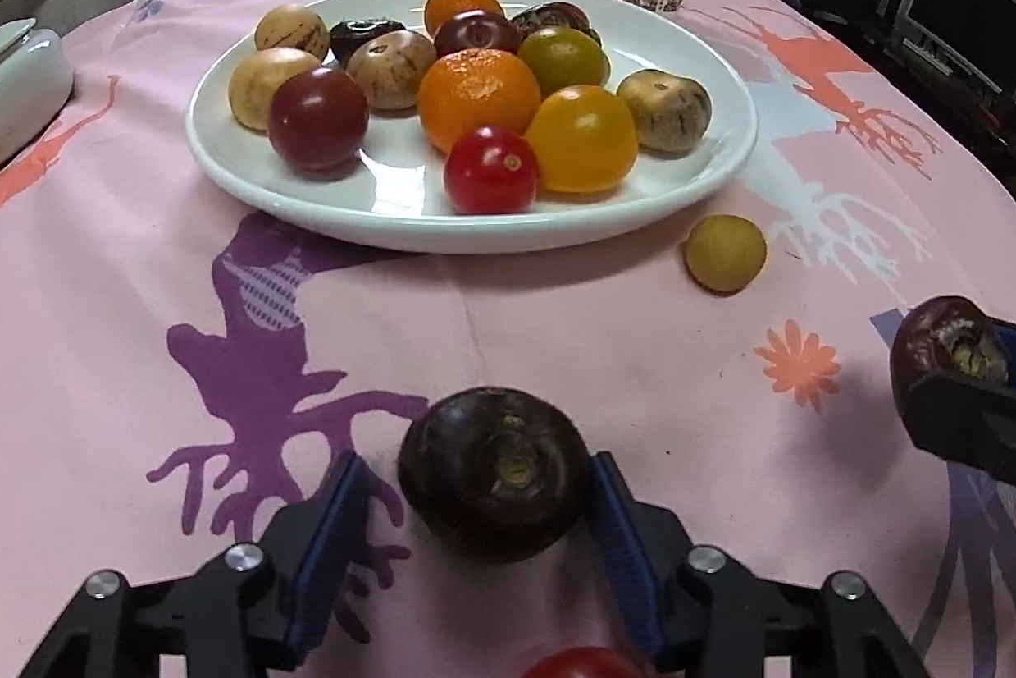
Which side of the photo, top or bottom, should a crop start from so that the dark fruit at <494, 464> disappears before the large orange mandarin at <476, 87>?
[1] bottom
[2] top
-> [1] bottom
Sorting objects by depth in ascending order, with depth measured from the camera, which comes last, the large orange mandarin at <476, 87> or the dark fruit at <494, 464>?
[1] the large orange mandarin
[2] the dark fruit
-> [1] the large orange mandarin
